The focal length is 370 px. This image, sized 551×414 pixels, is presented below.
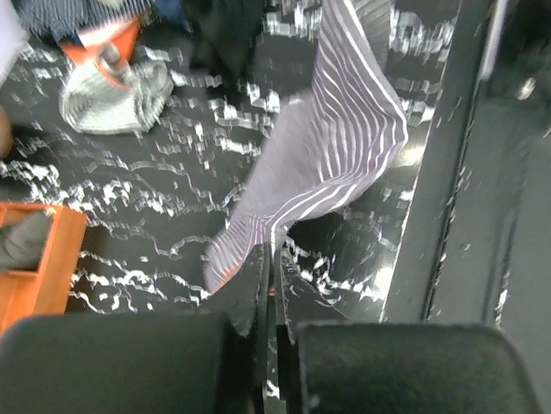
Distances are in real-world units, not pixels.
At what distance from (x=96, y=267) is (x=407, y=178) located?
402 millimetres

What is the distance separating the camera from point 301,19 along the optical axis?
1.689 ft

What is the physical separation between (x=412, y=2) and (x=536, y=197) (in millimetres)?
299

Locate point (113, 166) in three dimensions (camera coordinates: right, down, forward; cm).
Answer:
(-22.8, -5.7, 51.4)

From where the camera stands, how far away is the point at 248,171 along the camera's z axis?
460mm

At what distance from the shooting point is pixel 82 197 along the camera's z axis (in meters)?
0.511

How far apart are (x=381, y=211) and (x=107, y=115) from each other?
0.407 m

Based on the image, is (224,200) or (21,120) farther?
(21,120)

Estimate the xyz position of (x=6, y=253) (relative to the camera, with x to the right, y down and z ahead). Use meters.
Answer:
(-0.328, 0.057, 0.442)

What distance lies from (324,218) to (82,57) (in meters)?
0.455

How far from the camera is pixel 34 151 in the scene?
0.561m

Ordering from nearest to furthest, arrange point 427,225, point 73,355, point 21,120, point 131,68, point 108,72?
1. point 73,355
2. point 427,225
3. point 108,72
4. point 131,68
5. point 21,120

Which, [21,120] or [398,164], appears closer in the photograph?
[398,164]

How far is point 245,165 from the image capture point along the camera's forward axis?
0.464m

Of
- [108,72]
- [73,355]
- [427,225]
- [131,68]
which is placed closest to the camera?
[73,355]

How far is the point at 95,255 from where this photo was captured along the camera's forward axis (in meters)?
0.477

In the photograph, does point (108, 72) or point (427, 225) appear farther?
point (108, 72)

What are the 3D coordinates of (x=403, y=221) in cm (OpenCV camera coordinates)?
(14.0, 1.6, 39.5)

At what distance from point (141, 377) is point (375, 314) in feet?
1.231

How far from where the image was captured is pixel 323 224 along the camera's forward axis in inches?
16.43

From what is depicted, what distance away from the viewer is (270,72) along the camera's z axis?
1.637ft

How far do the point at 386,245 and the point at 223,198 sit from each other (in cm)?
20.2

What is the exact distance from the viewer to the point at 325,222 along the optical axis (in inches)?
16.44
